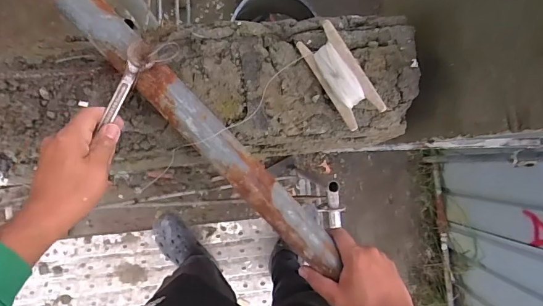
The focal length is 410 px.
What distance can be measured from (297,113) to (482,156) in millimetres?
2130

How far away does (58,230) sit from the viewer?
1.352 ft

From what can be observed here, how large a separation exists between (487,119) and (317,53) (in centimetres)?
24.1

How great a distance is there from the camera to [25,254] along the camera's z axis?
396 mm

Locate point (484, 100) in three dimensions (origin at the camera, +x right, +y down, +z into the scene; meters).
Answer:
(0.280, -0.070, 0.536)

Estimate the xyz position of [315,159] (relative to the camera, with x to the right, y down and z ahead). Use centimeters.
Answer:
(31.6, 4.7, 295.4)

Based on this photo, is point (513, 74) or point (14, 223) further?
point (513, 74)

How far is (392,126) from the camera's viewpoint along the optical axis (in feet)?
1.981

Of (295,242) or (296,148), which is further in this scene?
(296,148)

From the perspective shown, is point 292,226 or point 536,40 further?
point 292,226

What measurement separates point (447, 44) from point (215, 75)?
1.153 feet

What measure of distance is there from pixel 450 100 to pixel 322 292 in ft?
1.128

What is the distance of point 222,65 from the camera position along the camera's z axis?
571mm

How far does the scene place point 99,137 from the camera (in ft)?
1.519

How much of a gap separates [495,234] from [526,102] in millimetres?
2242

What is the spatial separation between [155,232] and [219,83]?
89.4 cm

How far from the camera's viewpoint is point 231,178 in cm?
51.4

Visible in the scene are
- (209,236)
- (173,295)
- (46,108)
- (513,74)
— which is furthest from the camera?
(209,236)

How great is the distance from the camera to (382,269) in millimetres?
517

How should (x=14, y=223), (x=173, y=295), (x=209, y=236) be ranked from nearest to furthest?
(x=14, y=223), (x=173, y=295), (x=209, y=236)

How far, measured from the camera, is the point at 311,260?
1.732 feet

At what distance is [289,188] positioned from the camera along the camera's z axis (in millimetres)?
2856

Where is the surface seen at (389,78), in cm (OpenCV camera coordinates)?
(17.1, -10.8, 58.8)
